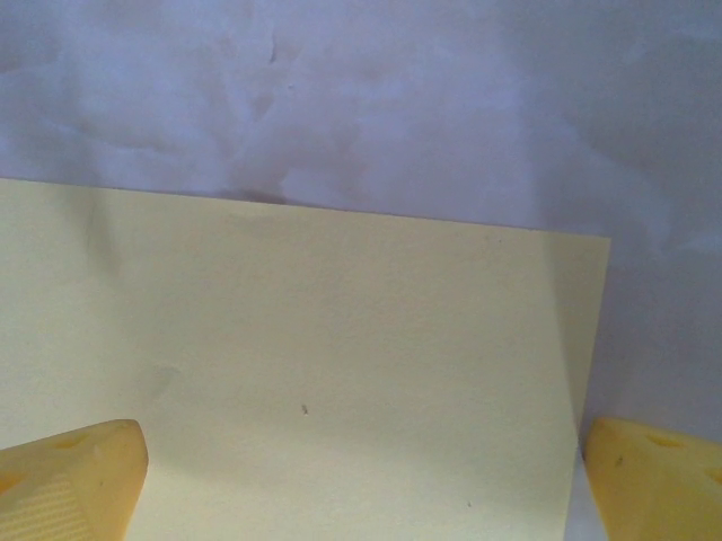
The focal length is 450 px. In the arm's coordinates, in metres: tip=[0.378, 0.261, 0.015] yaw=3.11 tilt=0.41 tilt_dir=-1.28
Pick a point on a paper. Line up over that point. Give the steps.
Paper: at (340, 339)
Going straight down, the gripper lands at: (367, 432)
Error right in the picture: about -0.006 m
Error up in the picture: about 0.021 m
Picture right, in the arm's axes = (cos(yaw), sin(yaw)) = (cos(3.11), sin(3.11)) = (-1.000, 0.032)
Picture up, in the arm's axes = (-sin(yaw), cos(yaw)) = (-0.032, -1.000)
Move = error right * picture right + error up * picture up = -0.006 * (-1.000, 0.032) + 0.021 * (-0.032, -1.000) = (0.005, -0.021) m
Goal = tip + move = (0.378, 0.261) + (0.005, -0.021) = (0.383, 0.240) m
Length of the move = sqrt(0.005^2 + (-0.021)^2) = 0.022 m
Lined up before moving (within 0.02 m)? 0.022 >= 0.02, so no
